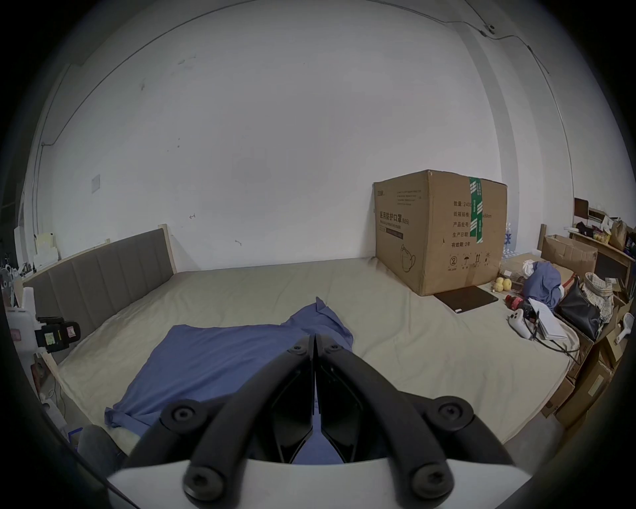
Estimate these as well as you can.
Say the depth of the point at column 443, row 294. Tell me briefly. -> Somewhere near 26.3 in.
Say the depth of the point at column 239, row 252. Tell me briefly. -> Somewhere near 47.9 in.
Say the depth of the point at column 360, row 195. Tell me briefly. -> Somewhere near 45.7 in.
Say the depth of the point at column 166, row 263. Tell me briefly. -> Somewhere near 42.6 in.
